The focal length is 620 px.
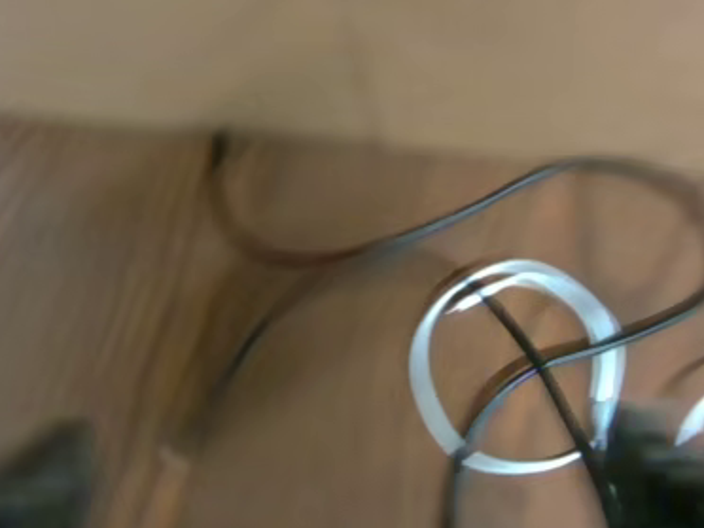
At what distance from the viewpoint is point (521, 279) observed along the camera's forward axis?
344mm

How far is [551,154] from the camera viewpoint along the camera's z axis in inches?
14.01

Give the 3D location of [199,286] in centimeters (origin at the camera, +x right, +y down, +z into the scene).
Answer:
(-9.8, 1.4, 39.1)

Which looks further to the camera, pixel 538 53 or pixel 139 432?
pixel 139 432

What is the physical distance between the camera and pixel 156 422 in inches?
14.26

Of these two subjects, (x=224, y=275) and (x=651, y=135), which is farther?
(x=224, y=275)

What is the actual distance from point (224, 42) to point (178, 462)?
23.8 cm

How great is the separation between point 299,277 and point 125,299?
12.1 centimetres

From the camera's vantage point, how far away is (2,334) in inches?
16.26

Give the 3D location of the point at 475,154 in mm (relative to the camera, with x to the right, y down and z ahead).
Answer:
(75, -67, 378)

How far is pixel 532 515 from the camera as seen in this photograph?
0.980 feet

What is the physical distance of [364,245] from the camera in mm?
375

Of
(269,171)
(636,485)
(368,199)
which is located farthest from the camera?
(269,171)

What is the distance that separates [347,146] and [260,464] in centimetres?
20.5

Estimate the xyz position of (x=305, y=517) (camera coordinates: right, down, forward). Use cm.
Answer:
(-2.5, 13.2, 32.2)

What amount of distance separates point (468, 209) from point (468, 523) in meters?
0.17

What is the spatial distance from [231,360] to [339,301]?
0.07 metres

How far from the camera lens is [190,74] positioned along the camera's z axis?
14.62 inches

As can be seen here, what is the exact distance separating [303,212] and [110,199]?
0.15m

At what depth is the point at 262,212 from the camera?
0.40 metres

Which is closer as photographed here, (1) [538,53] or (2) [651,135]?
(1) [538,53]

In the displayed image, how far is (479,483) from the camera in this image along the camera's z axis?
30.9 centimetres

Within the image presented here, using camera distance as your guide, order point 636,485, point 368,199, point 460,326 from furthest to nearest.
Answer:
point 368,199, point 460,326, point 636,485
